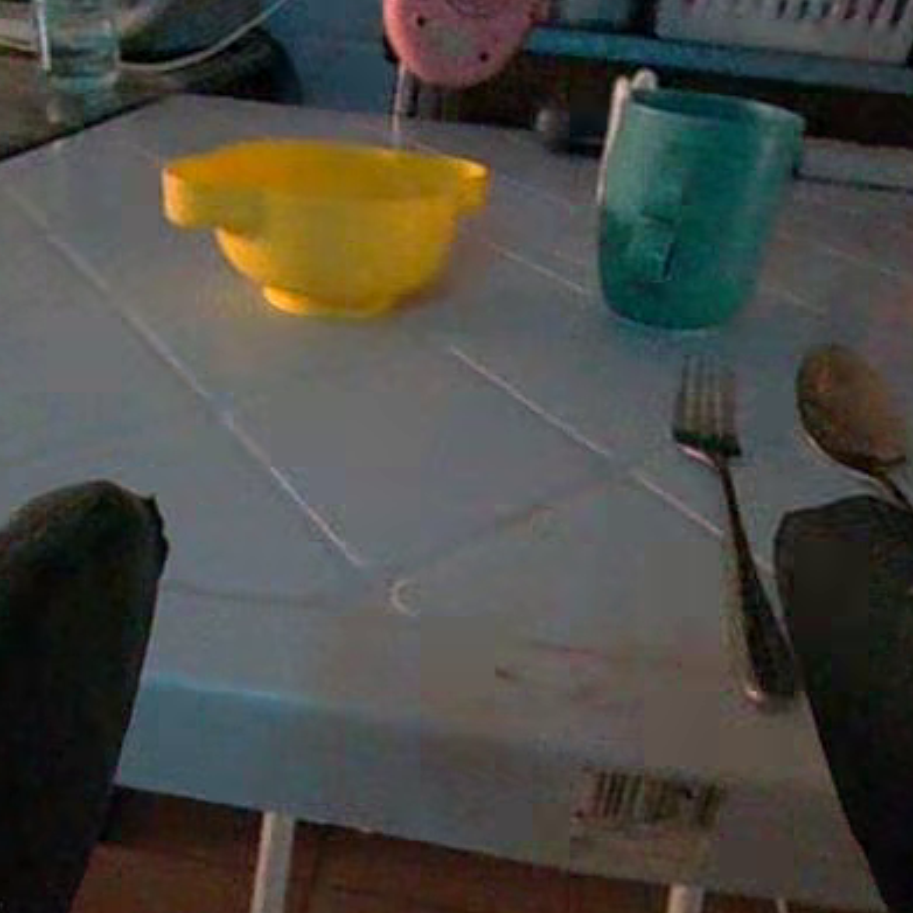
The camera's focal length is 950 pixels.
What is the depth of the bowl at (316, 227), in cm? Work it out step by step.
True size ≈ 11.1 cm
Edges: (169, 220), (456, 235)
Size in the image = √((456 − 169)² + (235 − 220)²) = 287 px
Depth = focal length × true size ÷ size in the image = 950 × 11.1 ÷ 287 = 36.7 cm
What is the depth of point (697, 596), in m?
0.237
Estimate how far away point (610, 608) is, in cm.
23.0
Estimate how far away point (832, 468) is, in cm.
30.5
